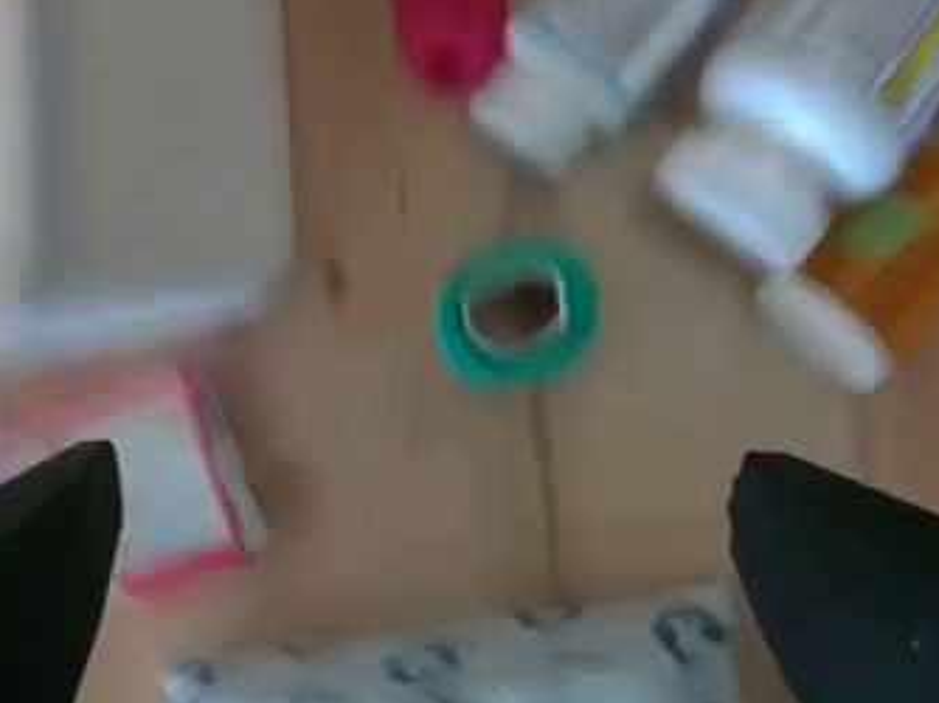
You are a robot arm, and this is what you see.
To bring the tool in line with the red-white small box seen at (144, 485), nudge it left.
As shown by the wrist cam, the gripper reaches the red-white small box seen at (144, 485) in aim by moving down.
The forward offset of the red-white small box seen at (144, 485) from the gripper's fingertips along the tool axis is 8.1 inches.
